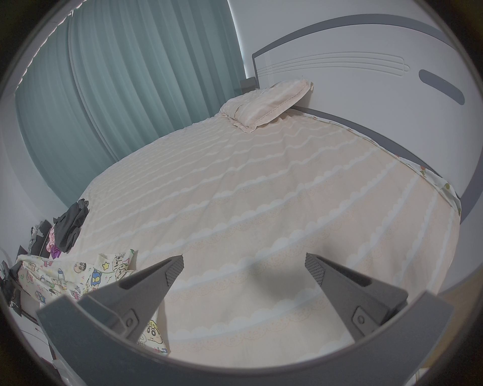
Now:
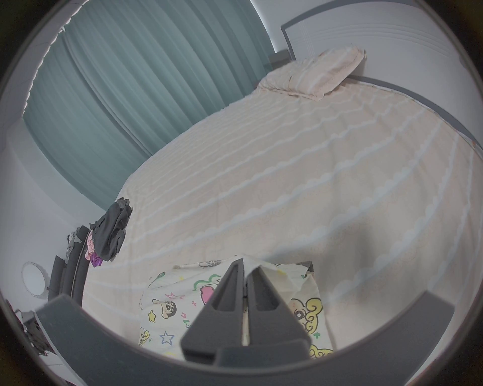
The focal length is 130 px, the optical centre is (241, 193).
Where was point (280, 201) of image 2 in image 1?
[168, 218]
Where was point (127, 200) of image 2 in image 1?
[87, 202]
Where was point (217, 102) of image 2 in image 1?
[185, 119]
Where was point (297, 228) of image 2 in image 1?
[168, 238]
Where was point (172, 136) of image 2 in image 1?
[139, 146]
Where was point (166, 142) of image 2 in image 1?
[131, 151]
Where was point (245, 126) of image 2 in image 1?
[185, 151]
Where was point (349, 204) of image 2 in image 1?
[205, 226]
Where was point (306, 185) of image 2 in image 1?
[187, 208]
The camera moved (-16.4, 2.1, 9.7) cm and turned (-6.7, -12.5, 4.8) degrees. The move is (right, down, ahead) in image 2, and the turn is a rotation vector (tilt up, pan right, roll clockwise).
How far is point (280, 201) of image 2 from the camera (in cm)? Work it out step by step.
In image 1: (168, 218)
Lens distortion: too large to triangulate
Depth: about 20.9 cm
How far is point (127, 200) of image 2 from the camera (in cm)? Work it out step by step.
In image 1: (87, 202)
Lens distortion: too large to triangulate
Depth: about 61.9 cm
